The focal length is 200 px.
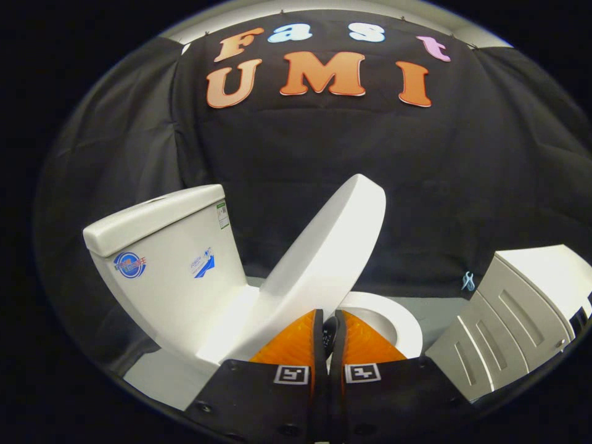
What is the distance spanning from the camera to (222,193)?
56.7 centimetres

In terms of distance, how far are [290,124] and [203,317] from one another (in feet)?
3.245

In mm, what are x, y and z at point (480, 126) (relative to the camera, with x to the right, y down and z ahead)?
(977, -645, 629)

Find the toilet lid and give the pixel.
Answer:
[322, 258]

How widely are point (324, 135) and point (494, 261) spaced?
918mm

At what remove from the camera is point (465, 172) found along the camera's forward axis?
77.1 centimetres

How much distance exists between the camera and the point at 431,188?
2.838ft

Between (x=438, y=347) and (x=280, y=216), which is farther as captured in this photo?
(x=280, y=216)

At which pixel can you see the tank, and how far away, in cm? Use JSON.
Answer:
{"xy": [168, 272], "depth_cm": 33.7}

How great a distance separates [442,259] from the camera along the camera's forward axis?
0.991 m

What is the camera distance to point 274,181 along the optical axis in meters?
1.055

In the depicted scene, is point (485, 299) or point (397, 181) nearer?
point (485, 299)

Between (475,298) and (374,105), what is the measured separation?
40.20 inches

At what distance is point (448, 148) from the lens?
0.756 metres

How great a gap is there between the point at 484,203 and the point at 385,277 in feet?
2.719

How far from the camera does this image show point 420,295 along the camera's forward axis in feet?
3.225

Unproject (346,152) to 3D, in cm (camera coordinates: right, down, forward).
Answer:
(23.6, -39.2, 91.1)

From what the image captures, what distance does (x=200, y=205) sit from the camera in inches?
18.00

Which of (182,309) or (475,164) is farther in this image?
(475,164)
